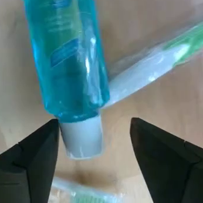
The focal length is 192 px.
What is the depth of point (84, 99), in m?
0.092
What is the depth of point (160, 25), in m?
0.105
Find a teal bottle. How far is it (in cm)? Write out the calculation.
Location: (67, 62)
Edge pixels: (39, 78), (105, 66)
Apparent size = sqrt((105 - 39)^2 + (78 - 66)^2) = 67 px
Real size ≈ 3.3 cm
Depth = focal length * real size / apparent size = 192 * 3.3 / 67 = 9.5 cm
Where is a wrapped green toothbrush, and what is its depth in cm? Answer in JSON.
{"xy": [169, 57], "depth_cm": 10.3}
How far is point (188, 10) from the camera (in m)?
0.102
